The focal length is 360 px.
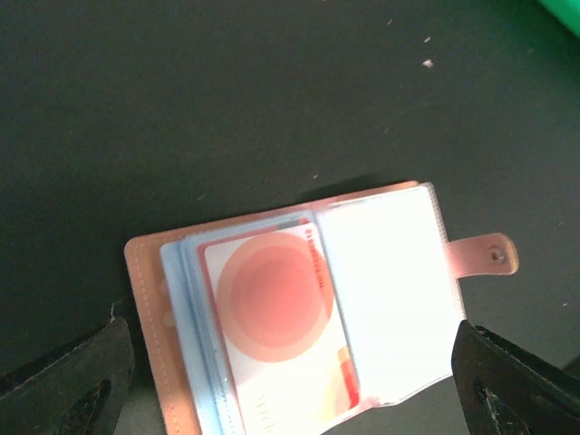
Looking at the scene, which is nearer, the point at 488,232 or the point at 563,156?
the point at 488,232

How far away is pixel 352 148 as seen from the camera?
0.196m

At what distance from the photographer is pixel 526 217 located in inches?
9.95

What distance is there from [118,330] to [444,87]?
0.239 meters

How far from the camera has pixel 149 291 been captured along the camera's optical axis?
13.6cm

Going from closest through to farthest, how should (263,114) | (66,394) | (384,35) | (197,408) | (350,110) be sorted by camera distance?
(66,394)
(197,408)
(263,114)
(350,110)
(384,35)

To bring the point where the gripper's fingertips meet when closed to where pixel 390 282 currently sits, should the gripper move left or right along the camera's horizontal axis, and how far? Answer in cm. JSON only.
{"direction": "right", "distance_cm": 4.9}

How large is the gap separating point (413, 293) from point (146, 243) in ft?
0.425

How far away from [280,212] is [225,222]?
0.089 feet

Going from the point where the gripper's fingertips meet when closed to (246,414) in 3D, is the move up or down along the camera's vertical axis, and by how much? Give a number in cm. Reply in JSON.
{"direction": "down", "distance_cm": 4.3}

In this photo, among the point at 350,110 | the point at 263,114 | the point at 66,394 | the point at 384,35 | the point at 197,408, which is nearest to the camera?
the point at 66,394

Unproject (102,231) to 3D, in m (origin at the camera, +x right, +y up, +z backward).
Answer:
(-0.074, -0.004, -0.139)

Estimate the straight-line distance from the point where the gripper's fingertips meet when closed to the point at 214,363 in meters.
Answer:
0.056

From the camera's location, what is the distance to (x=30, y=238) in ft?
0.421

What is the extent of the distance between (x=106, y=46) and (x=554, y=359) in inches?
12.74

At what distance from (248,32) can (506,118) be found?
0.652 feet

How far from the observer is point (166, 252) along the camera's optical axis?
137 millimetres

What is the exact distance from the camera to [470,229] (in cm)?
22.6

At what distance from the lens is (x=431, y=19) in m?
0.242

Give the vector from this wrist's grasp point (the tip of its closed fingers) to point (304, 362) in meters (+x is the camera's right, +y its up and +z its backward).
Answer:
(0.005, -0.028, -0.056)

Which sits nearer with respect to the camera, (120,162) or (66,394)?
(66,394)

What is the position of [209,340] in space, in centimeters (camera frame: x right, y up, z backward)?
(-3.1, -4.6, -13.7)

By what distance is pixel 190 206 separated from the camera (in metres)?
0.155

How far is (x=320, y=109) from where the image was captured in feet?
0.628

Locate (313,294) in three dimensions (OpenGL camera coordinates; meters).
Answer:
(0.010, -0.033, -0.158)

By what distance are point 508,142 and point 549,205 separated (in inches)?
2.34
